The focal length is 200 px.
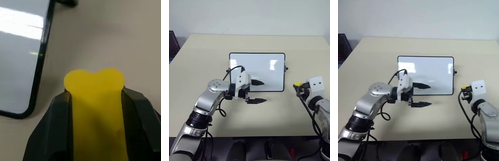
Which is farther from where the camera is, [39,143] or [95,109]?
[95,109]

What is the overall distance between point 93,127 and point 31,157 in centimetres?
3.6

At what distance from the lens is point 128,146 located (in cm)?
8.4

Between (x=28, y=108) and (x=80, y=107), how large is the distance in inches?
2.09

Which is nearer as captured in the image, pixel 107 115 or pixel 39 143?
pixel 39 143

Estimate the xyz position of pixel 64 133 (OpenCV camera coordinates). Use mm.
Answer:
(-5, 17, 65)

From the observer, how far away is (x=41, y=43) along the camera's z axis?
131 millimetres

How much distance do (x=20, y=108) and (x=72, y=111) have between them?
0.060m

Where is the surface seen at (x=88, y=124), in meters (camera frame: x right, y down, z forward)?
(0.004, 0.020, 0.091)

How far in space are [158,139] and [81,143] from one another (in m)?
0.036

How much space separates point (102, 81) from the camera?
99 mm

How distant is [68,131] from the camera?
2.68 inches

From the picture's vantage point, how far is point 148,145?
0.063 meters

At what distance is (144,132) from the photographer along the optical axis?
66 mm

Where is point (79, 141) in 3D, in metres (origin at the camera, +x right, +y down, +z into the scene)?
(-0.001, 0.027, 0.089)

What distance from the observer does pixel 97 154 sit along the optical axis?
8.7 cm

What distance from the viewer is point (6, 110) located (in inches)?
5.24

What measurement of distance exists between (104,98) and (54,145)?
41 mm

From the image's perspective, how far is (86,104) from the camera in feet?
0.309
